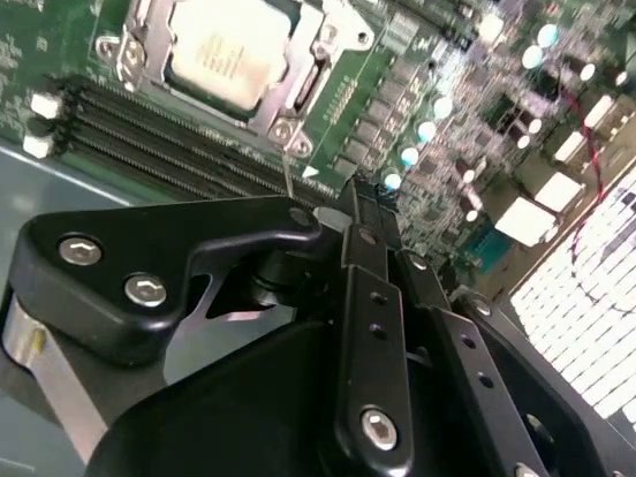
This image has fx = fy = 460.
The spot at 615,325 is farther from the camera than the spot at 418,413 by three inches.
The spot at 274,256 has a depth from the camera of four inches.
The spot at 93,191 lies at roughly nine inches from the camera.
In the real scene, the spot at 522,209 and the spot at 93,191 are separated by eight inches, point to point.
